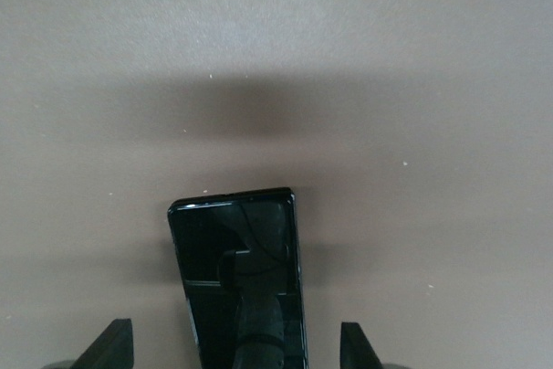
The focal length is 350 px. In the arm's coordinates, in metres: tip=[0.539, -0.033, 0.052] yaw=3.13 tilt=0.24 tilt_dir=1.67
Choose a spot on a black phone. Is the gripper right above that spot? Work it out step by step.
Black phone: pixel (235, 240)
Going straight down, the gripper lands at: (241, 277)
Error right in the picture ≈ -0.002 m
Error up in the picture ≈ 0.024 m
Picture right, in the arm's axes = (cos(yaw), sin(yaw)) = (cos(3.13), sin(3.13)) = (-1.000, 0.012)
Picture up, in the arm's axes = (-sin(yaw), cos(yaw)) = (-0.012, -1.000)
Move = error right × picture right + error up × picture up = -0.002 × (-1.000, 0.012) + 0.024 × (-0.012, -1.000) = (0.002, -0.024) m
Goal = tip + move = (0.539, -0.033) + (0.002, -0.024) = (0.541, -0.057) m
Distance to move = √(0.002² + (-0.024)²) = 0.024 m
Lined up (within 0.02 m)? 0.024 ≥ 0.02, so no
